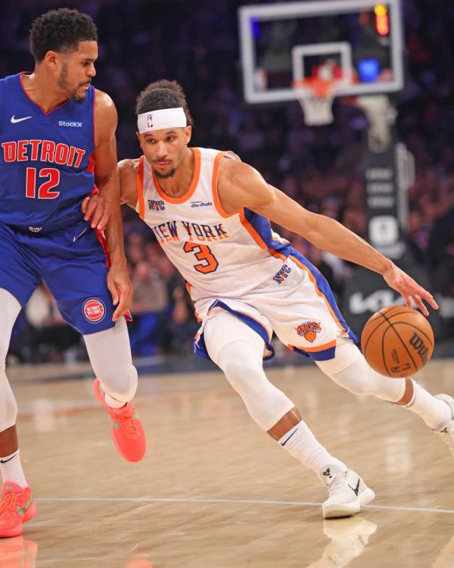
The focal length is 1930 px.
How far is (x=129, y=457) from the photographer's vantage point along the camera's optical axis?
9750 millimetres

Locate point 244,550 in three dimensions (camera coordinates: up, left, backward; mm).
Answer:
(-959, -61, -6937)

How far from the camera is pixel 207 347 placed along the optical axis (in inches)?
339

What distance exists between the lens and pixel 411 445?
1130cm

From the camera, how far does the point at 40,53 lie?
8.36m

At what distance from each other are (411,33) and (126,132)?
17.6 ft

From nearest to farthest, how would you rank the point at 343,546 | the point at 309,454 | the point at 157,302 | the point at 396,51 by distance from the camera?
1. the point at 343,546
2. the point at 309,454
3. the point at 396,51
4. the point at 157,302

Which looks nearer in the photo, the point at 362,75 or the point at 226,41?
the point at 362,75

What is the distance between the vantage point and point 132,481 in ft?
33.1

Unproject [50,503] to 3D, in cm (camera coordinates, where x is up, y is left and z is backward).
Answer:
(-104, 84, -918)

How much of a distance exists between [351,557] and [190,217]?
8.54ft

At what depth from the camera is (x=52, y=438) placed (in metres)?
13.6

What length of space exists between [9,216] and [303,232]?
130 cm

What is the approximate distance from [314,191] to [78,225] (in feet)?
73.7

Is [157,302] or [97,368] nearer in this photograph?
[97,368]

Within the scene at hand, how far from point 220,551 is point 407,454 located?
12.8ft

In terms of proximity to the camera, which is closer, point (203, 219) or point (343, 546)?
point (343, 546)

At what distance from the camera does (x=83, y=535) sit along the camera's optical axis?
7734mm

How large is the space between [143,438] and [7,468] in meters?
1.45

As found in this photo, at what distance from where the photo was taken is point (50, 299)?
1118 inches

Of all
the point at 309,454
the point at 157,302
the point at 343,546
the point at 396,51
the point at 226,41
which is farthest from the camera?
the point at 226,41

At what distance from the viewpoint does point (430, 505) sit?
8.06 meters

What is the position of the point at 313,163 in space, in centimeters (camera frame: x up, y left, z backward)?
(204, -147, -3278)
